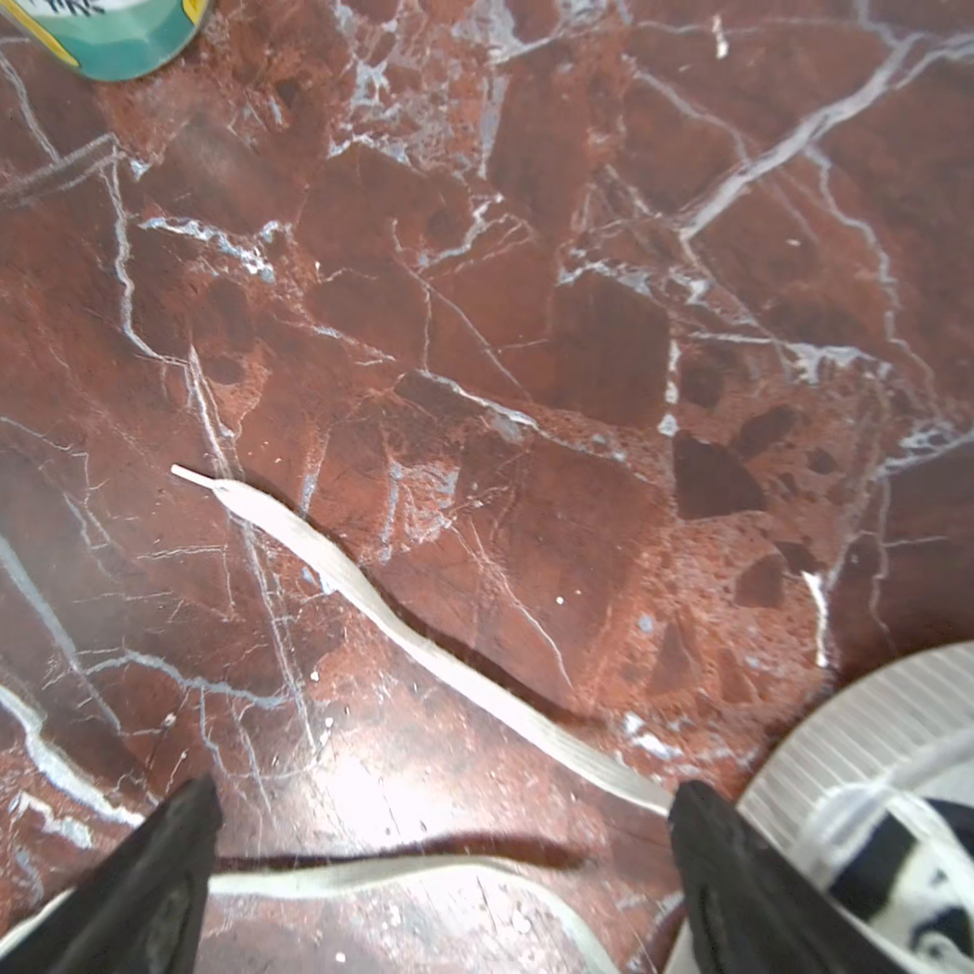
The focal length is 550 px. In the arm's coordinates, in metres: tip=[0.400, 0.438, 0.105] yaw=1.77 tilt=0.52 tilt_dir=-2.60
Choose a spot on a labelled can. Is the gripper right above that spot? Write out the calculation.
Labelled can: pixel (113, 38)
Going straight down, the gripper lands at: (481, 656)
Offset right in the picture ≈ -0.119 m
Offset up in the picture ≈ 0.193 m
Picture right, in the arm's axes = (cos(yaw), sin(yaw)) = (cos(1.77), sin(1.77)) = (-0.198, 0.980)
Picture up, in the arm's axes = (-sin(yaw), cos(yaw)) = (-0.980, -0.198)
Move = offset right × picture right + offset up × picture up = -0.119 × (-0.198, 0.980) + 0.193 × (-0.980, -0.198) = (-0.166, -0.155) m
New position = tip + move = (0.400, 0.438) + (-0.166, -0.155) = (0.234, 0.283) m
Distance to move = √((-0.166)² + (-0.155)²) = 0.227 m
Lined up (within 0.02 m)? 0.227 ≥ 0.02, so no
